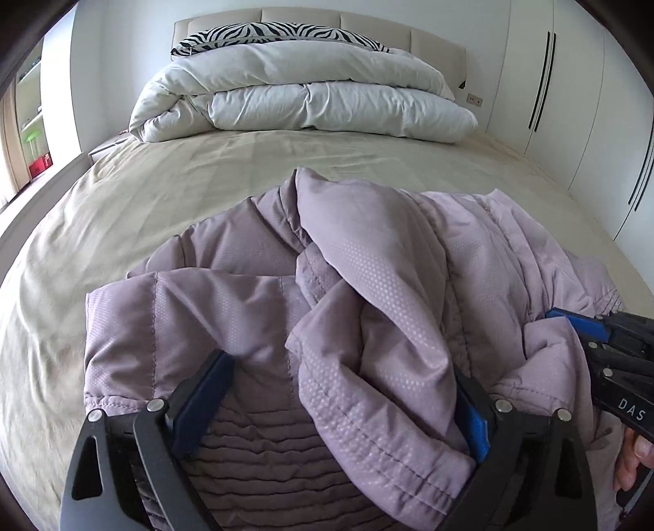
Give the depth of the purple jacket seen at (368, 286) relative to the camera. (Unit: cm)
9.2 cm
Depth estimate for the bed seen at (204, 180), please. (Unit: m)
0.316 m
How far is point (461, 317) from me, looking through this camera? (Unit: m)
0.121 m
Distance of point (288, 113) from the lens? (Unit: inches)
19.8 in
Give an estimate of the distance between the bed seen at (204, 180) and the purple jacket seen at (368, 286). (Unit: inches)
13.1 in
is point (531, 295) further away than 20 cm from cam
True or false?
false
